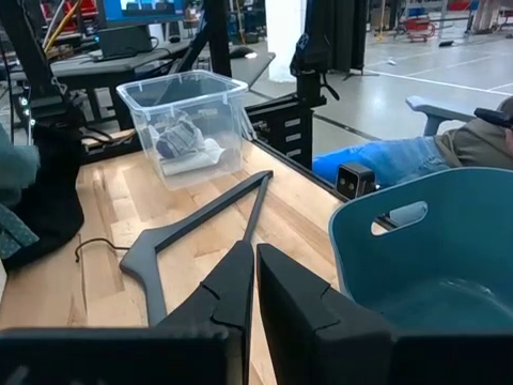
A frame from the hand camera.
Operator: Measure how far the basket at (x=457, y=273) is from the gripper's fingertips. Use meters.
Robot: 0.342
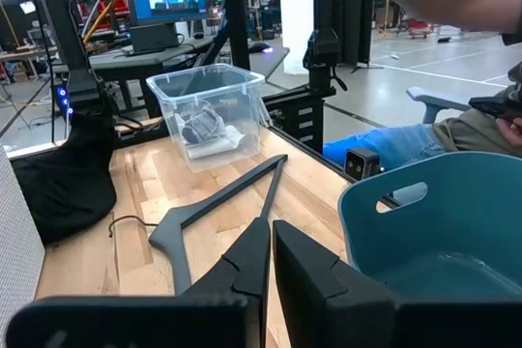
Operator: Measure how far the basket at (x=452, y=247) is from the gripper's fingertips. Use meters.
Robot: 0.342
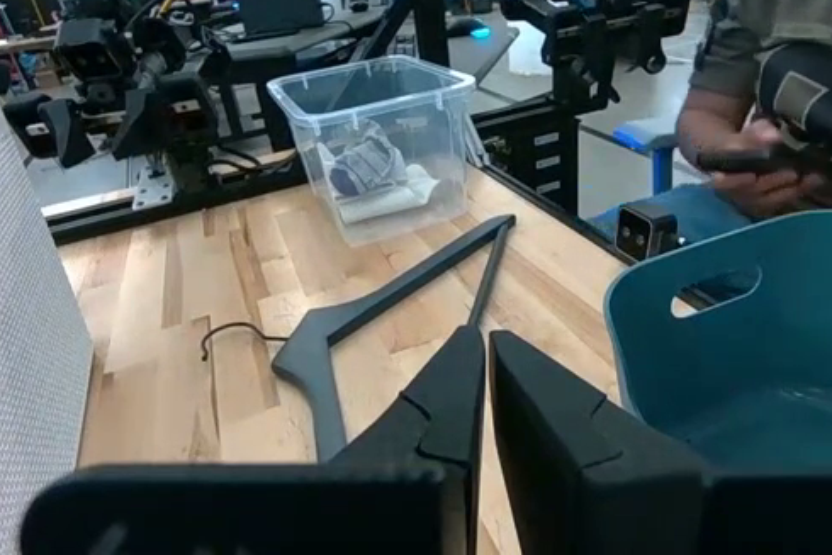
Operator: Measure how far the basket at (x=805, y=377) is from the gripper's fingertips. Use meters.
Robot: 0.342
